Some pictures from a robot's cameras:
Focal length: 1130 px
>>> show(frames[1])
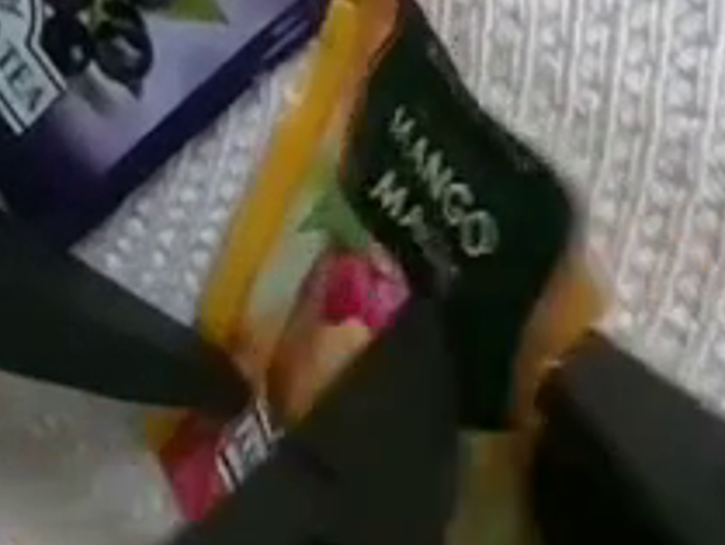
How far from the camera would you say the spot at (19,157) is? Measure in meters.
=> 0.157
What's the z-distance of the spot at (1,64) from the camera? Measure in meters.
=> 0.155
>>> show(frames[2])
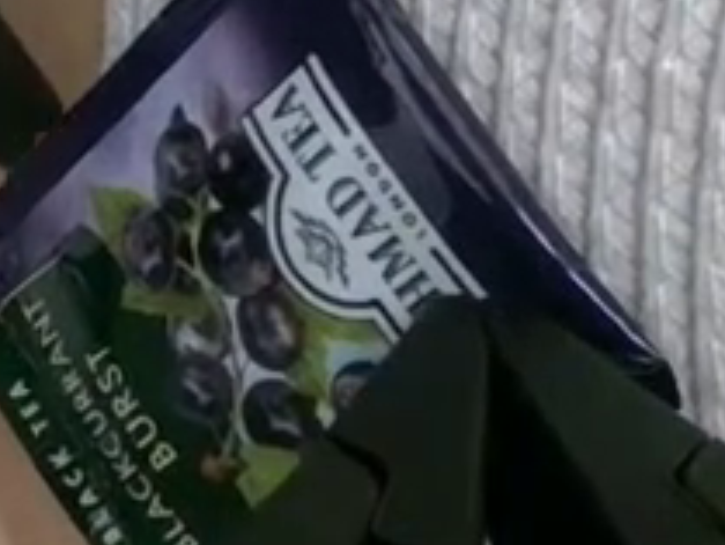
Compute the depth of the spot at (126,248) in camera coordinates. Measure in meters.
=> 0.116
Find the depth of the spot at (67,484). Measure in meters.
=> 0.125
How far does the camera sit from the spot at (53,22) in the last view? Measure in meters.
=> 0.122
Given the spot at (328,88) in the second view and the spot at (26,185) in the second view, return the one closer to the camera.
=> spot at (328,88) in the second view
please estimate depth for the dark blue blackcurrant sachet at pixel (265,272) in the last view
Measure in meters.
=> 0.107
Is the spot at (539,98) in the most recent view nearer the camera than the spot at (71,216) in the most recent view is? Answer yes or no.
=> Yes
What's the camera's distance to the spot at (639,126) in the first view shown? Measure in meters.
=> 0.112
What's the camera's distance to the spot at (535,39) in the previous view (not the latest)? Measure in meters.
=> 0.116
